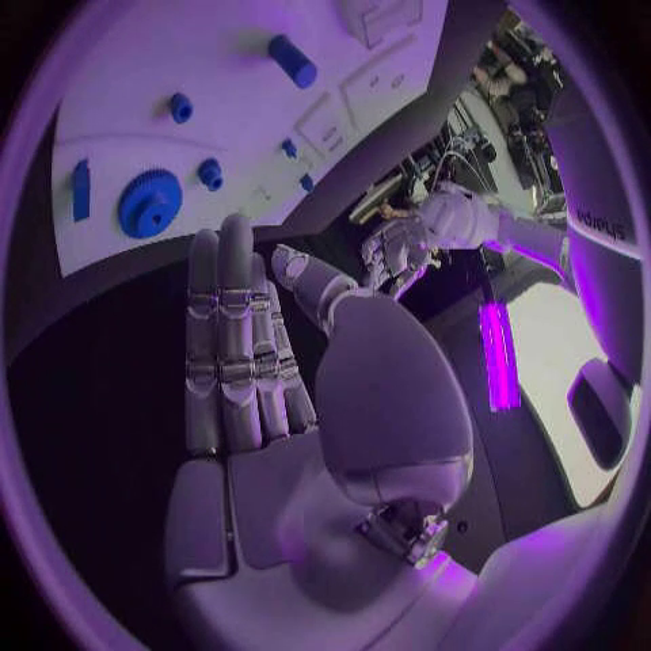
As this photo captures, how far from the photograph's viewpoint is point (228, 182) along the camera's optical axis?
176mm

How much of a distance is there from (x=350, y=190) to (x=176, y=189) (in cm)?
52.6

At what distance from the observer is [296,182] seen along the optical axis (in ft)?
0.93

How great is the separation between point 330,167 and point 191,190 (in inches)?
10.41

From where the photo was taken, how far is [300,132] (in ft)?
0.57

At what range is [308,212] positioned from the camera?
1.552 ft

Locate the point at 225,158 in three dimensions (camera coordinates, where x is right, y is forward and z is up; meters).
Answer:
(-0.097, 0.143, 0.137)

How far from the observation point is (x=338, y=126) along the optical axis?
7.86 inches

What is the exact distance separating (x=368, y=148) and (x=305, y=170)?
17.3cm

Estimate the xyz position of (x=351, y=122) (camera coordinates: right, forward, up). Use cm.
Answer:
(4.7, 20.7, 24.2)

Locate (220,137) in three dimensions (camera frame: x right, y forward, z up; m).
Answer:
(-0.090, 0.117, 0.135)

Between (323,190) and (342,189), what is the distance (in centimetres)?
10.4

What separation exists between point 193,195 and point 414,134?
53.8 cm

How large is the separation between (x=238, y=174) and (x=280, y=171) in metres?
0.07

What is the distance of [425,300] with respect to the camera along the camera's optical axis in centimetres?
255.3

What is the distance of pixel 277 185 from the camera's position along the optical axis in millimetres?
254

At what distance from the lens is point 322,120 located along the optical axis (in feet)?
0.56

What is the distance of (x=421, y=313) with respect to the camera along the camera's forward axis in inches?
103.83
